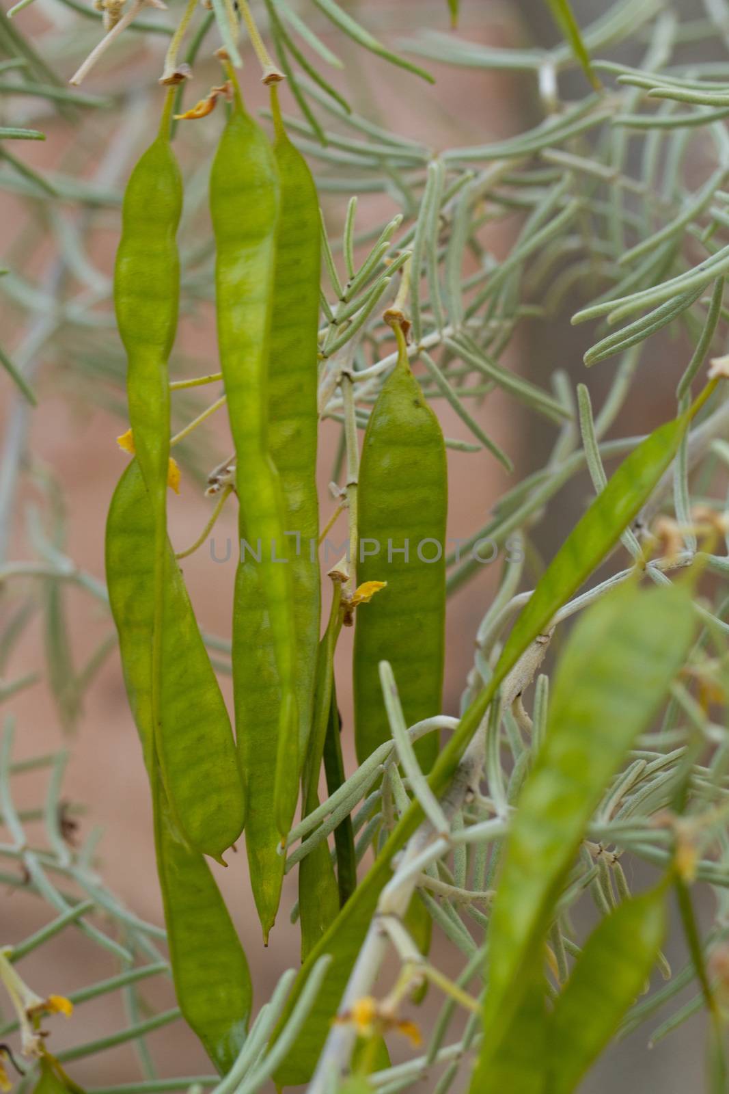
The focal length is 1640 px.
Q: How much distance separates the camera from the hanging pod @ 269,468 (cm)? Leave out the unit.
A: 11.9
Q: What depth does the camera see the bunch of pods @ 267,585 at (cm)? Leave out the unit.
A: 11.9
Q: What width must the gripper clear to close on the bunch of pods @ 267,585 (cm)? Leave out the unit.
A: 2.6
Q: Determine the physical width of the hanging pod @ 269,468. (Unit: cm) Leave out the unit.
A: 0.6
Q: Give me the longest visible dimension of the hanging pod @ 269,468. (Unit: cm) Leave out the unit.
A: 6.5
